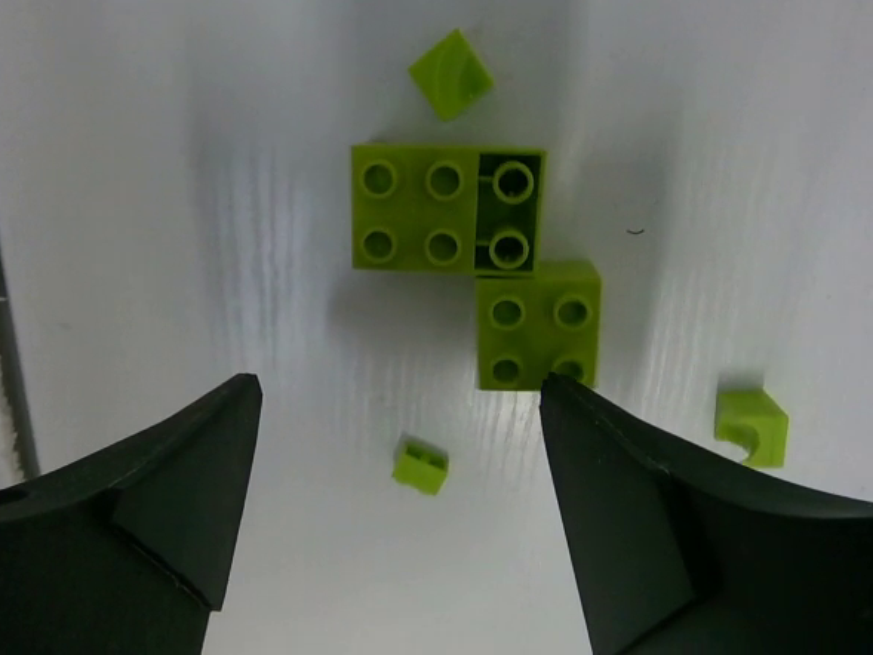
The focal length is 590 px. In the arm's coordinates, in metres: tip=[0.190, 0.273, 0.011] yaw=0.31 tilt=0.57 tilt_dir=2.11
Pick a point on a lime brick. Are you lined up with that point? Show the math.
Lime brick: pixel (436, 209)
Spot straight below the gripper: (412, 350)
Gap right in the image ≈ 0.008 m
Gap up in the image ≈ 0.045 m
Image right, in the arm's axes = (cos(yaw), sin(yaw)) = (cos(0.31), sin(0.31)) = (0.952, 0.305)
Image up, in the arm's axes = (-sin(yaw), cos(yaw)) = (-0.305, 0.952)
Move = gap right × image right + gap up × image up = 0.008 × (0.952, 0.305) + 0.045 × (-0.305, 0.952) = (-0.006, 0.045) m
Target = tip + move = (0.190, 0.273) + (-0.006, 0.045) = (0.184, 0.318) m
Length of the move = √((-0.006)² + 0.045²) = 0.045 m
Lined up (within 0.02 m)? 0.045 ≥ 0.02, so no
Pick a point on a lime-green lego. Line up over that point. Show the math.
Lime-green lego: pixel (538, 322)
Spot straight below the gripper: (412, 350)
Gap right in the image ≈ 0.035 m
Gap up in the image ≈ 0.016 m
Image right, in the arm's axes = (cos(yaw), sin(yaw)) = (cos(0.31), sin(0.31)) = (0.952, 0.305)
Image up, in the arm's axes = (-sin(yaw), cos(yaw)) = (-0.305, 0.952)
Move = gap right × image right + gap up × image up = 0.035 × (0.952, 0.305) + 0.016 × (-0.305, 0.952) = (0.028, 0.026) m
Target = tip + move = (0.190, 0.273) + (0.028, 0.026) = (0.218, 0.299) m
Length of the move = √(0.028² + 0.026²) = 0.038 m
Already lined up (within 0.02 m)? 0.038 ≥ 0.02, so no
